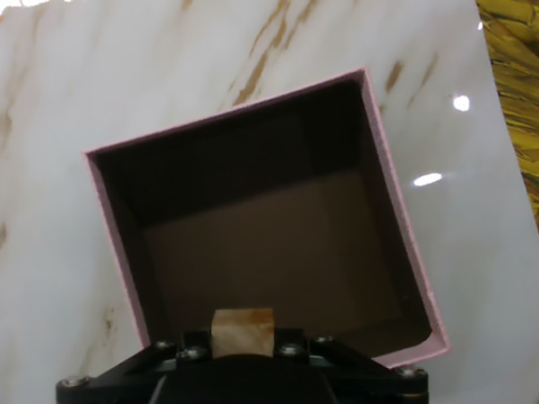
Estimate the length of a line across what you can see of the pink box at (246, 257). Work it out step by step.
True size ≈ 14.3 cm
Edge pixels: (127, 293), (405, 210)
Apparent size = √((405 - 127)² + (293 - 210)²) = 290 px
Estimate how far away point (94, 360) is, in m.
0.316
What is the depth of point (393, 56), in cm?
31.7
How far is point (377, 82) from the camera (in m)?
0.317
